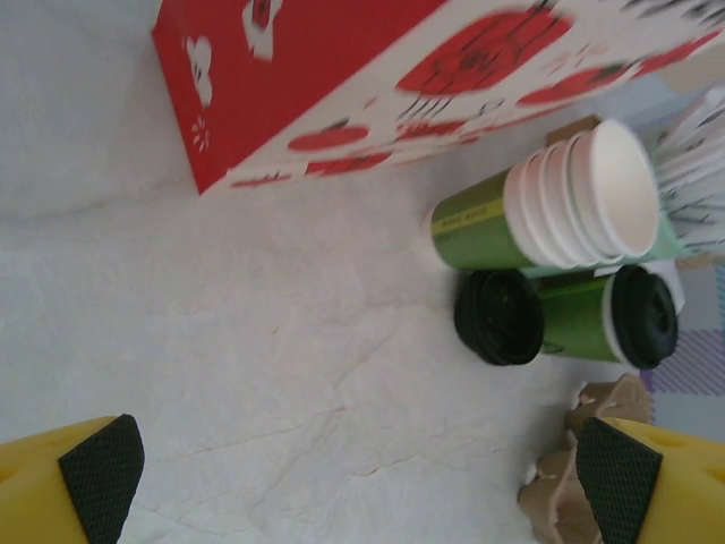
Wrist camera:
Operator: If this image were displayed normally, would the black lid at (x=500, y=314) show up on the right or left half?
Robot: right
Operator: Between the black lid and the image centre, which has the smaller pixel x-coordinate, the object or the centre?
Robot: the centre
